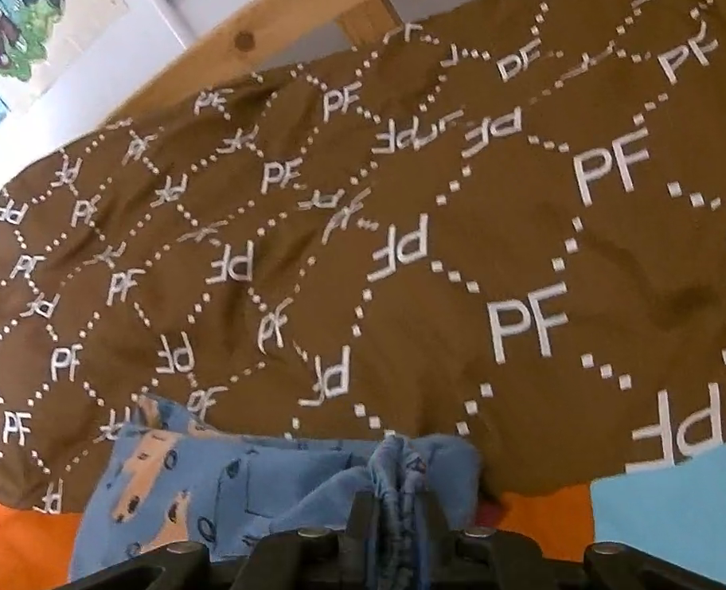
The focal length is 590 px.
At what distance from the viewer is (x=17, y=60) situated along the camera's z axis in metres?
0.65

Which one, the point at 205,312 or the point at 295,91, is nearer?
the point at 205,312

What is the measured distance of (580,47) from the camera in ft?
0.98

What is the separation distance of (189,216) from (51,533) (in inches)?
10.14

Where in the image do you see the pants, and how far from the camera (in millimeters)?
(197, 492), 198 millimeters

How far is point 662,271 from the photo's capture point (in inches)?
7.16

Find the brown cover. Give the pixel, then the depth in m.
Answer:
(548, 260), 0.219 m

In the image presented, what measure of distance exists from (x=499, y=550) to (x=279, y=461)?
10.9cm

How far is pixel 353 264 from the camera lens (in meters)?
0.29

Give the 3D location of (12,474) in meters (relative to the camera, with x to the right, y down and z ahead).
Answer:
(-0.269, 0.127, 0.380)

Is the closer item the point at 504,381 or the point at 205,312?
the point at 504,381

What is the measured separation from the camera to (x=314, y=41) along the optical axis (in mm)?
494

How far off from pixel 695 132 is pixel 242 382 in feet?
0.84

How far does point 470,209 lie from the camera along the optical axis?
0.826ft

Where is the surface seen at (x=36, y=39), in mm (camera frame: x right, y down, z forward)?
(-412, -333, 620)

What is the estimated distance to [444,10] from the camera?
17.60 inches

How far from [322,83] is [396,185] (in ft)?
0.64

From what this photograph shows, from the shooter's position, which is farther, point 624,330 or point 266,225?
point 266,225

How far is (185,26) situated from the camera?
57.6 cm
